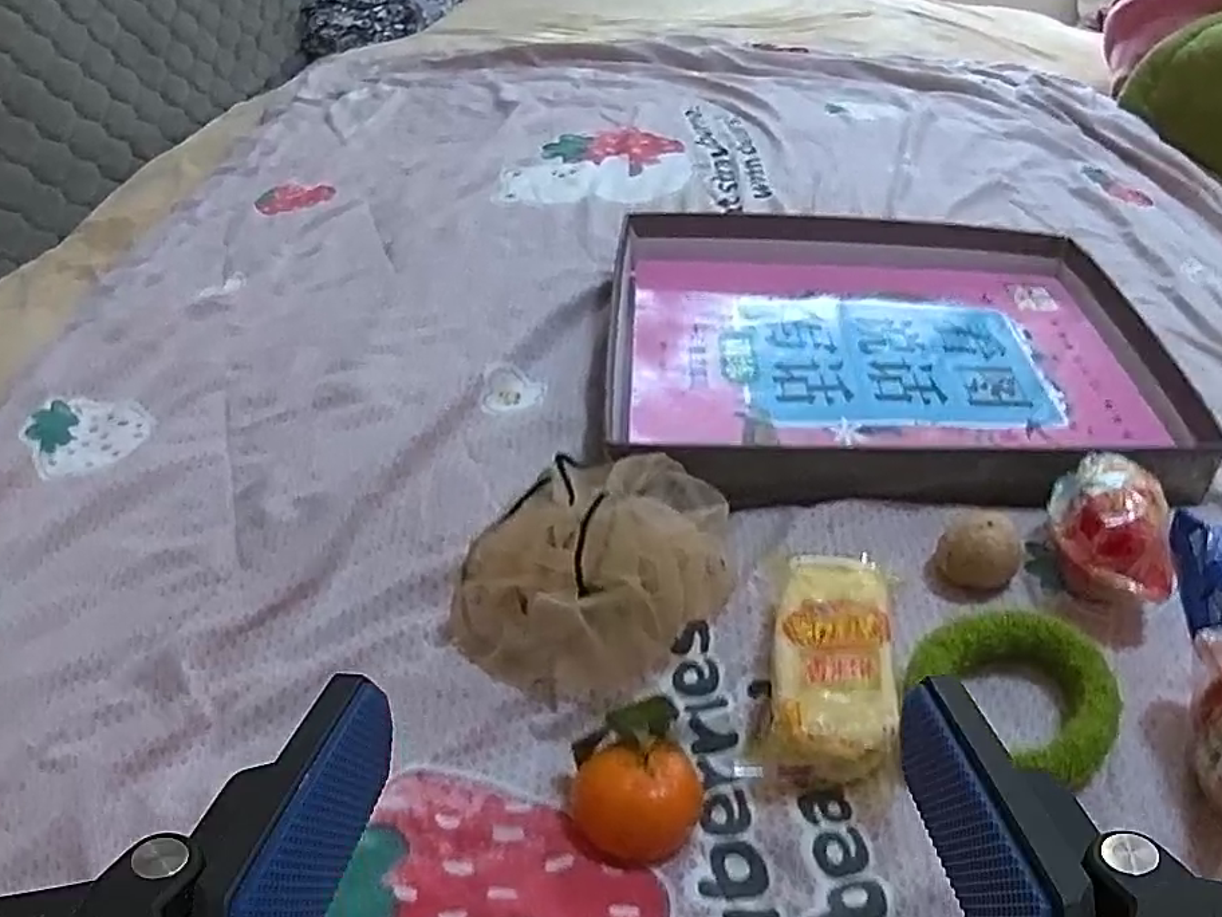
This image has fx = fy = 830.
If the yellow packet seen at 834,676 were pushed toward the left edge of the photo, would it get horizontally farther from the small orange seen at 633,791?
no
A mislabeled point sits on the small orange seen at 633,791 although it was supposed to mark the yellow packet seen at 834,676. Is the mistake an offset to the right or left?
left
